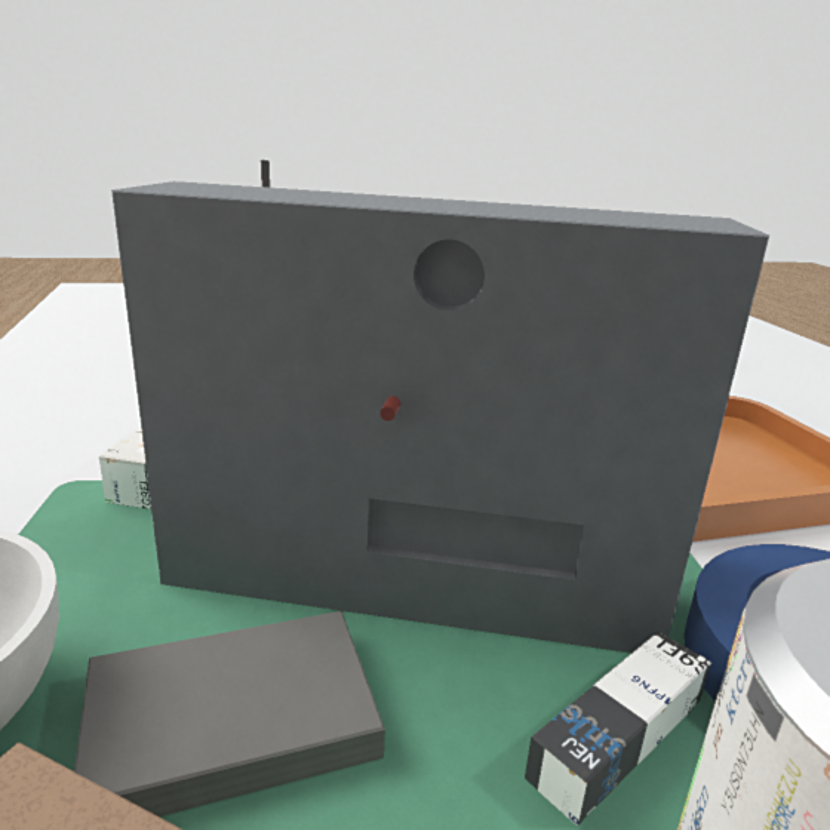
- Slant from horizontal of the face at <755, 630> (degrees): 45
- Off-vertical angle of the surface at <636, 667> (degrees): 90
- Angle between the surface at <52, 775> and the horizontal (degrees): 0
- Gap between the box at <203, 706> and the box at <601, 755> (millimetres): 46
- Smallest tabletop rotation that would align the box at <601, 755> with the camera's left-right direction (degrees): 41
